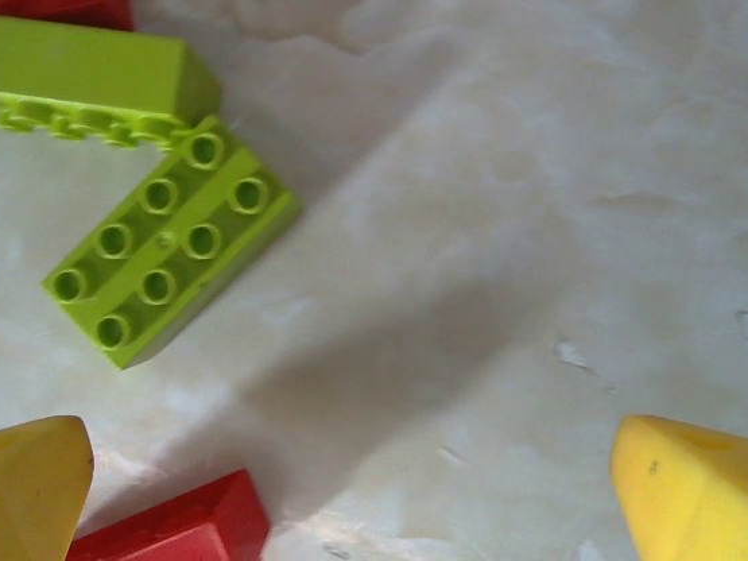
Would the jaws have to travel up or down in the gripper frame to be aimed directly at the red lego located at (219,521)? Down.
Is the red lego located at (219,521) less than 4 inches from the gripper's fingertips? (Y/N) Y.
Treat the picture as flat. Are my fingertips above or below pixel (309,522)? Above.
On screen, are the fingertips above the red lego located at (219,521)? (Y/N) Y.
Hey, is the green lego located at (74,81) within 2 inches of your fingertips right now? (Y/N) N.
